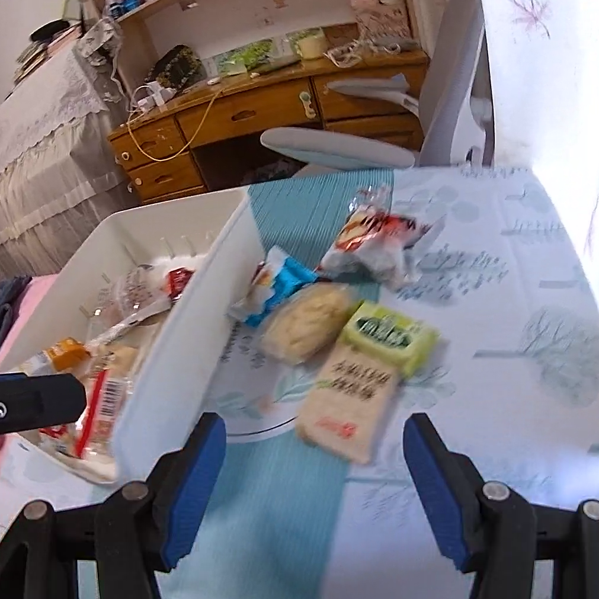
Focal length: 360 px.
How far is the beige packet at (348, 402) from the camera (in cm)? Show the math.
Real span ≈ 5.7 cm
Edges: (314, 386), (382, 418)
Apparent span = √((382 - 314)² + (418 - 386)²) = 75 px
Distance = focal length × real span / apparent span = 360 × 5.7 / 75 = 27.4 cm
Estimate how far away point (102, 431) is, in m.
0.255
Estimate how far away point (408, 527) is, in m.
0.207
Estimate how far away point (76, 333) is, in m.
0.393
